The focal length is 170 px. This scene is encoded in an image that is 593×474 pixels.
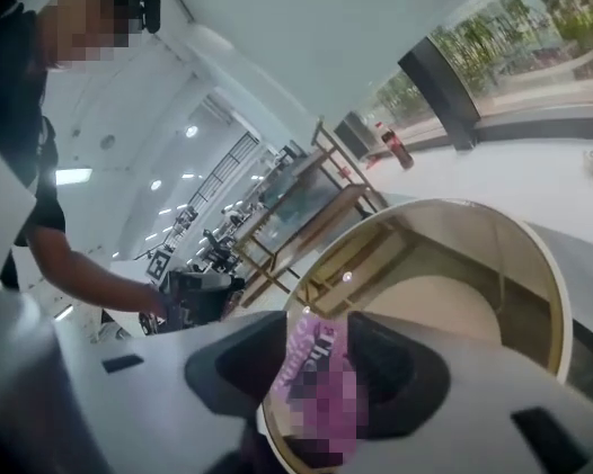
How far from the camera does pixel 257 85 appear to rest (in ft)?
3.35

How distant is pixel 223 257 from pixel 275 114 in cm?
322.1

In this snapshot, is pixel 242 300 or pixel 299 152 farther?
pixel 242 300

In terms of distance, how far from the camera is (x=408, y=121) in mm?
721

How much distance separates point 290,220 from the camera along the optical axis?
1407mm

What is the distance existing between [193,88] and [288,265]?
2.87 m

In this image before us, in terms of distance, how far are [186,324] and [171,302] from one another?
5.0 centimetres

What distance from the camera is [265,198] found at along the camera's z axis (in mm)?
1312

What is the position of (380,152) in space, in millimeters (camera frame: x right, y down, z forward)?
(537, -550, 955)

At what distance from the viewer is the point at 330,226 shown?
0.74 m

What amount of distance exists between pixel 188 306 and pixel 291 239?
0.80 m

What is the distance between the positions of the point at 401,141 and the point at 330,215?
59.5 centimetres

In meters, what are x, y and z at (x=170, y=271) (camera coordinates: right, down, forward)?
(-0.237, 0.067, 0.290)

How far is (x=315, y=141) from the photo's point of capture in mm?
849

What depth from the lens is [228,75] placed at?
3.287ft

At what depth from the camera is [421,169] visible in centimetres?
54.1

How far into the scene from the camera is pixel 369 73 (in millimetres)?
417

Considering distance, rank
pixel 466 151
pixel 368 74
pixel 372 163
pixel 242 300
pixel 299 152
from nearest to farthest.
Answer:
pixel 466 151
pixel 368 74
pixel 372 163
pixel 299 152
pixel 242 300

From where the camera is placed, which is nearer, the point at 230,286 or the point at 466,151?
the point at 230,286

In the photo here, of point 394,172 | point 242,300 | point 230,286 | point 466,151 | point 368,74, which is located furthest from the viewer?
point 242,300

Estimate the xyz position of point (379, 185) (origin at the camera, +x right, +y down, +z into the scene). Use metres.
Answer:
(0.403, -0.253, 0.756)

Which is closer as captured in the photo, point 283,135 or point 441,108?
point 441,108

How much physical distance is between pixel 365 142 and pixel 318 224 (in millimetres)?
841
